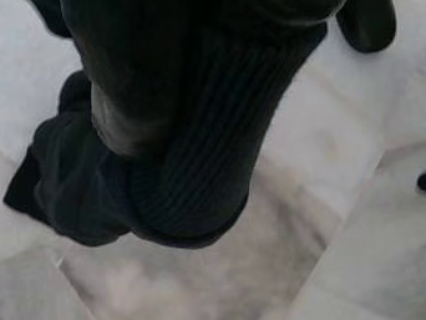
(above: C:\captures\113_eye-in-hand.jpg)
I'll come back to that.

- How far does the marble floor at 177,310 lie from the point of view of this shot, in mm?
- Somewhere near 652 millimeters.
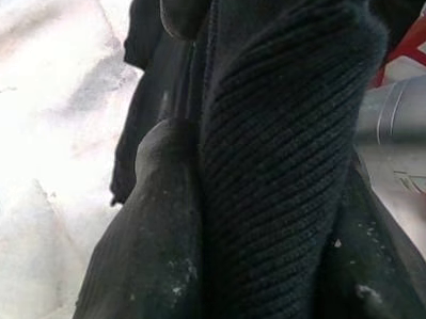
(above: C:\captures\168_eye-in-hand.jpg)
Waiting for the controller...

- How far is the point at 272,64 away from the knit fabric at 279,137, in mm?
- 10 millimeters or so.
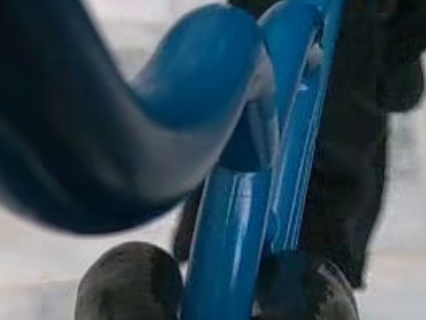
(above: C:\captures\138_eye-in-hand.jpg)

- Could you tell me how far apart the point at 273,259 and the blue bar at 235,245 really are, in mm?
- 18 millimeters
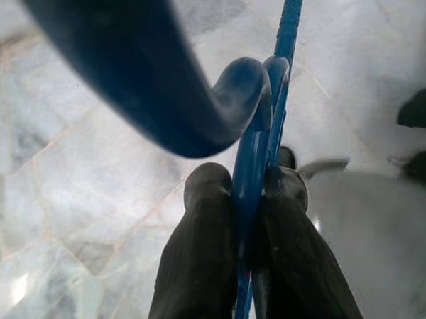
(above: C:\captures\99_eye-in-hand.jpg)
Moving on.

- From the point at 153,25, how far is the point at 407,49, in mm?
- It comes to 660 millimeters.
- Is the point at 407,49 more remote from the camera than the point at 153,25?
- Yes
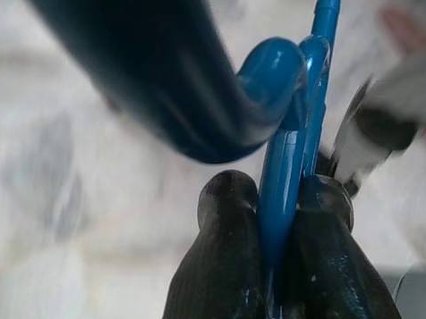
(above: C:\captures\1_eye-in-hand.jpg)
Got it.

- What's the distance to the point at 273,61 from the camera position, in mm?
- Somewhere near 72 millimeters.
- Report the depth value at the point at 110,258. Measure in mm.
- Depth: 714 millimeters.
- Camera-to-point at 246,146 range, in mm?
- It's roughly 70 millimeters from the lens.
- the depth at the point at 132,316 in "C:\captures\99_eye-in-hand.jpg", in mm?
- Close to 695 millimeters.
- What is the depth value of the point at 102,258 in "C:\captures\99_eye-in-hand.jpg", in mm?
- It's about 683 millimeters away.
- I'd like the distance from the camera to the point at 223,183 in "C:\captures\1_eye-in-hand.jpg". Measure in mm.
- It's about 86 millimeters away.
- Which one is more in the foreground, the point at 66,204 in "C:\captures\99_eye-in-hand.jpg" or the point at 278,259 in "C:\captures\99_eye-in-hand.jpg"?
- That would be the point at 278,259 in "C:\captures\99_eye-in-hand.jpg".
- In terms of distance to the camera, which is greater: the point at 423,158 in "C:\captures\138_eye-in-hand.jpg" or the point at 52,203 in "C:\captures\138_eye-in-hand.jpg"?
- Farther: the point at 423,158 in "C:\captures\138_eye-in-hand.jpg"
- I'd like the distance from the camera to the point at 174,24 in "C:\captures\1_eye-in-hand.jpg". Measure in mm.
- 54 millimeters or so.
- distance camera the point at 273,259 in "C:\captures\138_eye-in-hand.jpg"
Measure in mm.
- Depth: 96 millimeters.
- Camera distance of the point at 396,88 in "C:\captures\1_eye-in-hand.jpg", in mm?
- About 382 millimeters from the camera.
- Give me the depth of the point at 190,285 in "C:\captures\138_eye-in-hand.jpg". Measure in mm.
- Around 76 millimeters.
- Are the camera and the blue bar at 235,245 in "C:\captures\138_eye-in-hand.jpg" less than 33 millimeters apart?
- No
